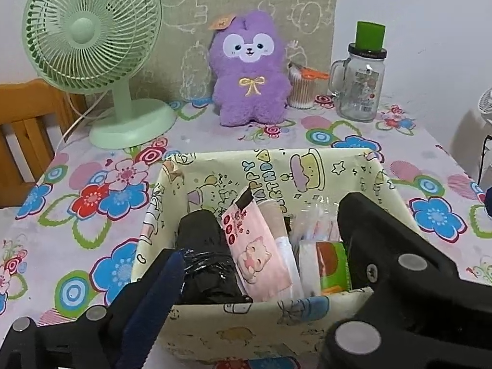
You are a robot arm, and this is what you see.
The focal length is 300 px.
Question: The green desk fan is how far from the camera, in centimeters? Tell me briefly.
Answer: 27.7 cm.

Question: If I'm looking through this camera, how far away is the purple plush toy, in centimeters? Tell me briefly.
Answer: About 48.4 cm.

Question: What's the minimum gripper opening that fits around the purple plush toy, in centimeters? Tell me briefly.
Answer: Maybe 12.4 cm.

